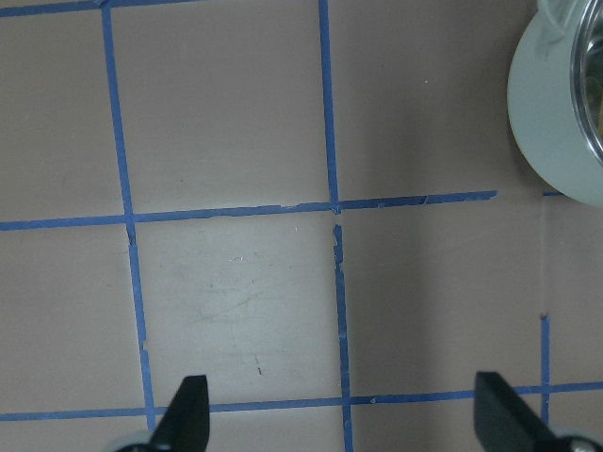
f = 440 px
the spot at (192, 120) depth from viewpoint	19.3 inches
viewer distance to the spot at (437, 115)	19.1 inches
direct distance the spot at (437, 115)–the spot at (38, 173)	18.1 inches
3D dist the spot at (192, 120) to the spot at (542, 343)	19.1 inches
